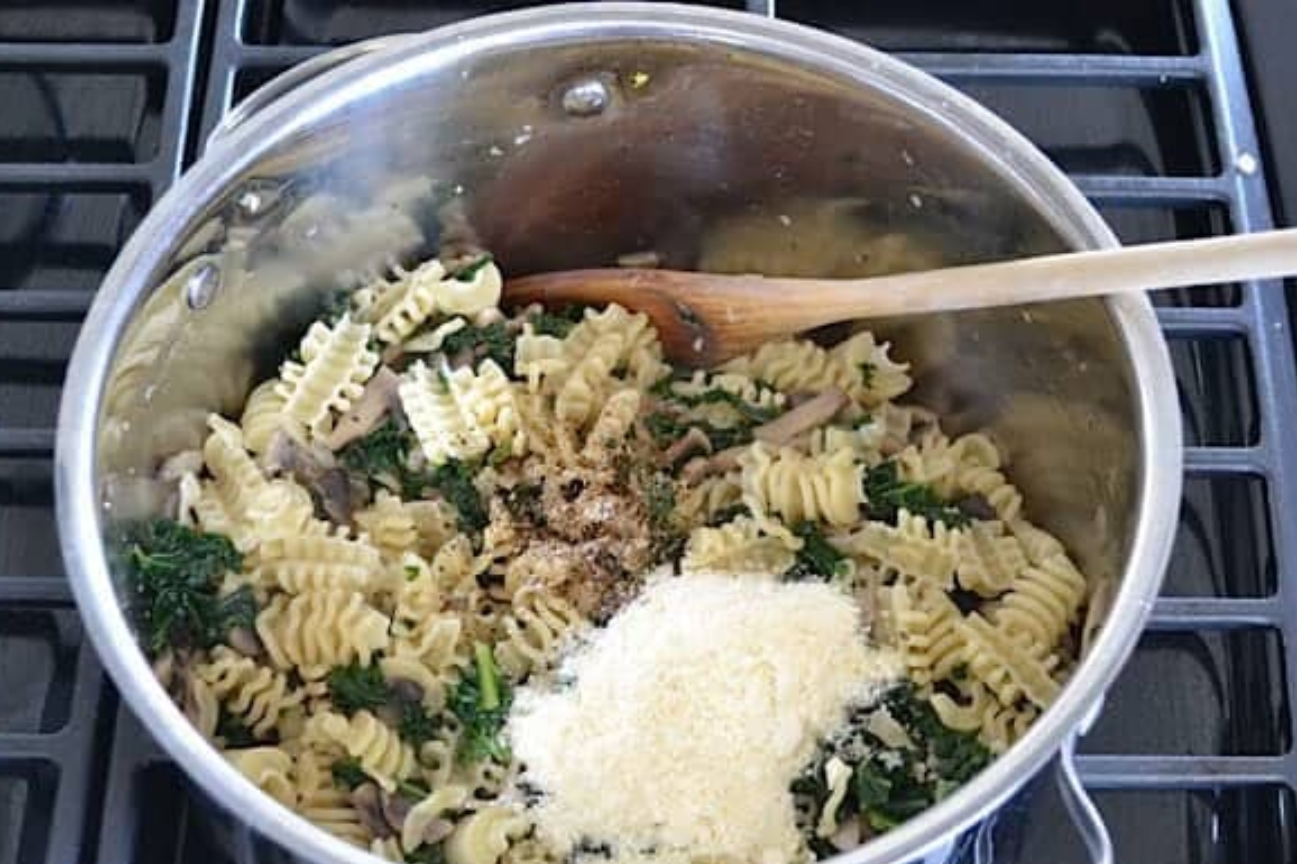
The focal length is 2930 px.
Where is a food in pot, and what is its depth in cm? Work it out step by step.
Pixel: (598, 591)
Endpoints: (120, 550), (1069, 638)
Apparent span = sqrt((1069 - 120)**2 + (638 - 550)**2) = 953 px
Physical span ~ 22.9 cm
Depth = focal length * physical span / apparent span = 2930 * 22.9 / 953 = 70.4 cm
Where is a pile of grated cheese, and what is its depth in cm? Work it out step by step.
Pixel: (694, 725)
Endpoints: (541, 833), (856, 609)
Apparent span = sqrt((856 - 541)**2 + (833 - 609)**2) = 387 px
Physical span ~ 8.8 cm
Depth = focal length * physical span / apparent span = 2930 * 8.8 / 387 = 66.6 cm
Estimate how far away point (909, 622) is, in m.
0.694
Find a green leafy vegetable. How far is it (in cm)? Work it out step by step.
Pixel: (896, 766)
Endpoints: (813, 802), (972, 734)
Apparent span = sqrt((972 - 813)**2 + (802 - 734)**2) = 173 px
Physical span ~ 4.0 cm
Depth = focal length * physical span / apparent span = 2930 * 4.0 / 173 = 67.7 cm
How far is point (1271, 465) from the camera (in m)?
0.712
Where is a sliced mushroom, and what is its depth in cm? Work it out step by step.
Pixel: (775, 432)
Endpoints: (685, 476), (844, 396)
Apparent span = sqrt((844 - 685)**2 + (476 - 396)**2) = 178 px
Physical span ~ 4.5 cm
Depth = focal length * physical span / apparent span = 2930 * 4.5 / 178 = 74.1 cm
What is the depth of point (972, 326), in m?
0.738
